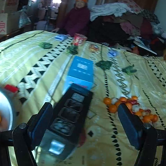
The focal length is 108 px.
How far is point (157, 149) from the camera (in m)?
0.295
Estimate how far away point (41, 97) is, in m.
0.384
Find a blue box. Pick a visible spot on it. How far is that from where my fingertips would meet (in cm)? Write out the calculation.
Where the fingertips would meet: at (86, 104), depth ≈ 13.1 cm
Blue box: at (81, 71), depth ≈ 35.5 cm
Ahead = object depth - fingertip depth = 35.5 - 13.1 = 22.4 cm
Right of the fingertips ≈ -1.5 cm
Down from the fingertips ≈ -4.9 cm
Straight-line distance = √(ahead² + right² + down²) = √(22.4² + (-1.5)² + (-4.9)²) = 23.0 cm
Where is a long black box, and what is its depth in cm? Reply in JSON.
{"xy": [69, 117], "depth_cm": 20.3}
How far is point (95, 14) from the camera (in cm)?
145.1
